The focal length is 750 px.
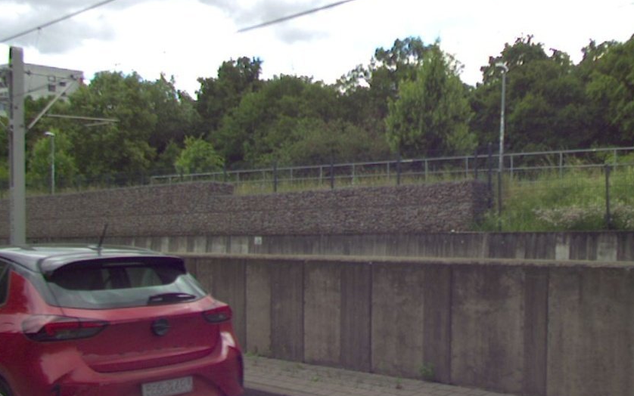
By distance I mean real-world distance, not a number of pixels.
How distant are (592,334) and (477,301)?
990mm

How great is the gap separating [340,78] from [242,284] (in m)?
50.9

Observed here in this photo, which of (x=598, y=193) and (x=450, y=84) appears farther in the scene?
(x=450, y=84)

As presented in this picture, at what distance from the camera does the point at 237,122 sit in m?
58.2

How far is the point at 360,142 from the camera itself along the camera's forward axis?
47.8 meters

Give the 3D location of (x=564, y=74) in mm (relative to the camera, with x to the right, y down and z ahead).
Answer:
(17387, -8450, 52212)

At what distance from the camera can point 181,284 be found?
4.05 meters

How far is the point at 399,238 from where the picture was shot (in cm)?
1797

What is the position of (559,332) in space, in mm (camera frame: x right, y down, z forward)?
(1825, 978, 5527)

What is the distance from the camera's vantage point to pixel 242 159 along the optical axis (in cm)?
6096

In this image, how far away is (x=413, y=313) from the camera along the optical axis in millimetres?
6527

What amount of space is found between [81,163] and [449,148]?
3768 centimetres

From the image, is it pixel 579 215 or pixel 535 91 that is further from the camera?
pixel 535 91

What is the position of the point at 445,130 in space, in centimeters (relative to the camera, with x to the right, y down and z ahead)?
(465, -238, 2704)

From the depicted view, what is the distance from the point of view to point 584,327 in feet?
17.9

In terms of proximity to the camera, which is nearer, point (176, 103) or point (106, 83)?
point (106, 83)

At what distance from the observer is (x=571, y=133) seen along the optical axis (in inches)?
1786

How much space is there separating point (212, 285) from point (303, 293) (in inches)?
22.1

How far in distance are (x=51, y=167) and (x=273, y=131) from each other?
15935 millimetres

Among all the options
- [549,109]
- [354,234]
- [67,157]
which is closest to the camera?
[354,234]

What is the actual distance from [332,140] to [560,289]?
40.1 meters

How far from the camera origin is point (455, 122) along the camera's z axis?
27670 millimetres

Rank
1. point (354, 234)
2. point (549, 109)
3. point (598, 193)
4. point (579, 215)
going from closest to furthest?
point (579, 215), point (598, 193), point (354, 234), point (549, 109)
